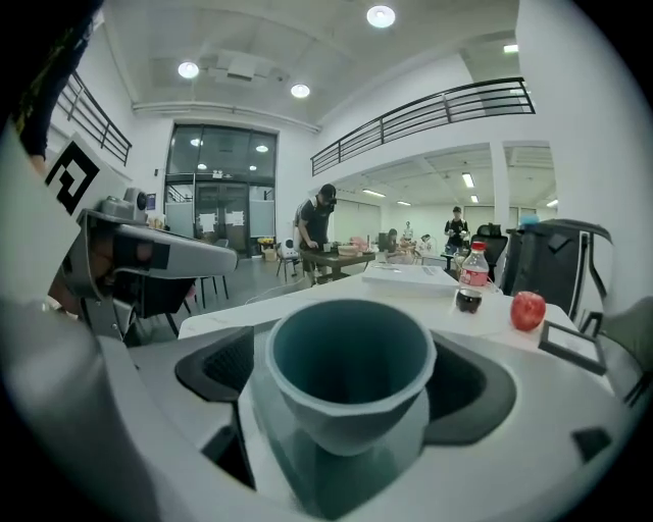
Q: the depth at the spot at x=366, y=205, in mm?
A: 6771
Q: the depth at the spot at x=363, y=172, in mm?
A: 3522
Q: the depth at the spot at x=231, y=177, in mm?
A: 4079
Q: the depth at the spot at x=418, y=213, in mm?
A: 5842
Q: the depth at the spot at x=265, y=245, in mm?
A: 4995
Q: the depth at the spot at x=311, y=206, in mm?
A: 1817
